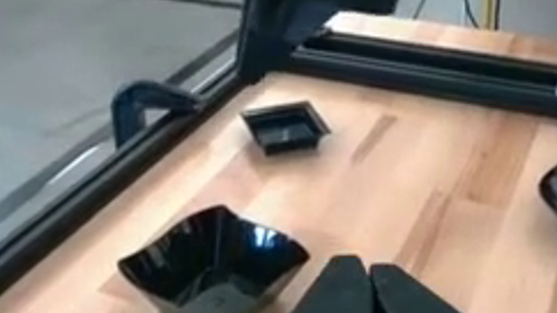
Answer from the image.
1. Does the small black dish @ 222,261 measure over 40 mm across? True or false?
True
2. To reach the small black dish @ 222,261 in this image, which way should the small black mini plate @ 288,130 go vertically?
down
